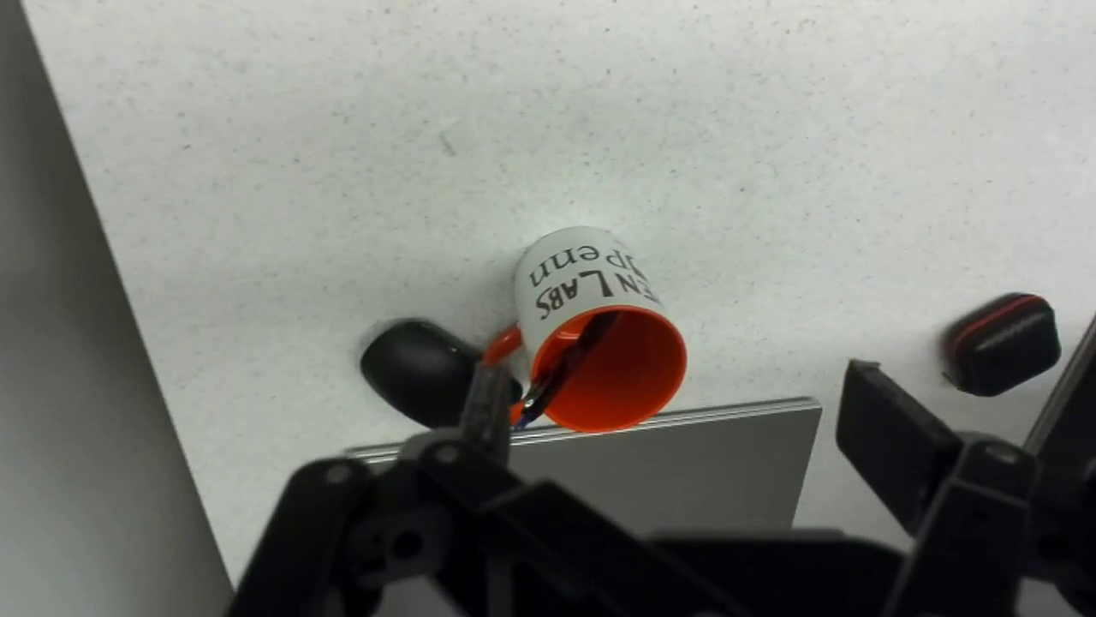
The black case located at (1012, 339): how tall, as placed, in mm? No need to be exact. 33mm
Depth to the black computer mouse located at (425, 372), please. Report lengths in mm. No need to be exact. 403mm
